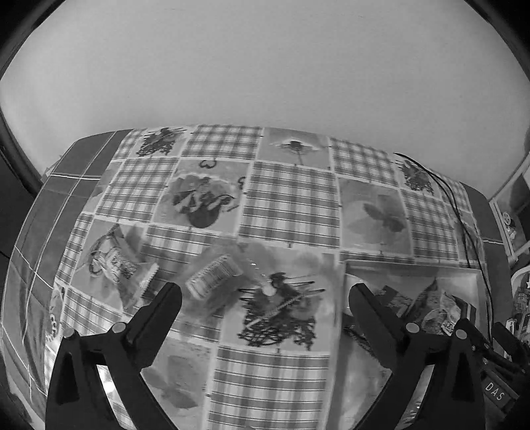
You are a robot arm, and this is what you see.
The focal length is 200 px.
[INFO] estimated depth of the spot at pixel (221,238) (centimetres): 24
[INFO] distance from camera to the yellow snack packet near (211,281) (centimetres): 17
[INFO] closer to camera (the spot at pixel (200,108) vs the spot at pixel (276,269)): spot at pixel (276,269)
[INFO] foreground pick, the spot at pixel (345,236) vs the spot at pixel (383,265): spot at pixel (383,265)
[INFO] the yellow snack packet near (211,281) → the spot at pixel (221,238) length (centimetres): 8
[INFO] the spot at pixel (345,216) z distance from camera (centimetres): 25
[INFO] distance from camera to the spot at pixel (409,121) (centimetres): 28
